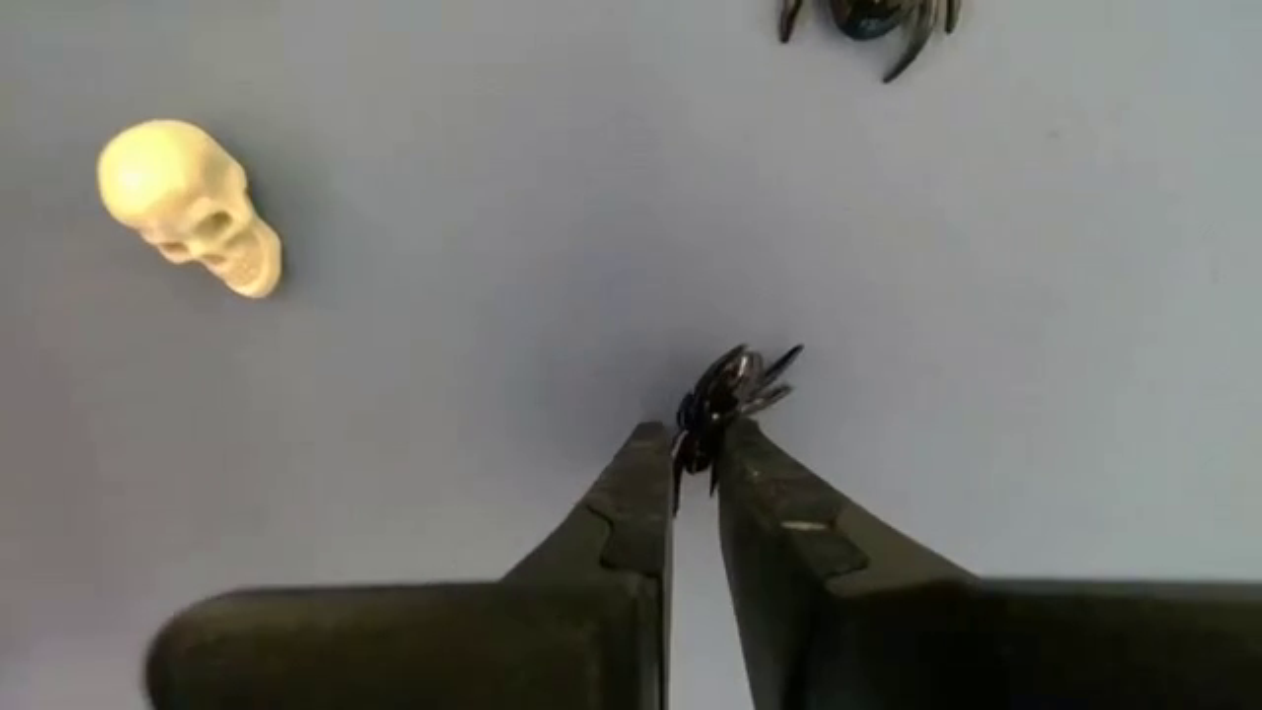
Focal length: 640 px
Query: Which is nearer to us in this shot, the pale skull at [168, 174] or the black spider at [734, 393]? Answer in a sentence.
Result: Between the pale skull at [168, 174] and the black spider at [734, 393], the lens is nearest to the pale skull.
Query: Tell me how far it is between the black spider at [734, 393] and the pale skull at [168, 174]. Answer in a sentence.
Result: The 3D distance between the black spider at [734, 393] and the pale skull at [168, 174] comes to 8.4 cm.
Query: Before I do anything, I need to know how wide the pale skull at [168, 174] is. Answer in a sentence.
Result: The physical width of the pale skull at [168, 174] comes out to 1.6 cm.
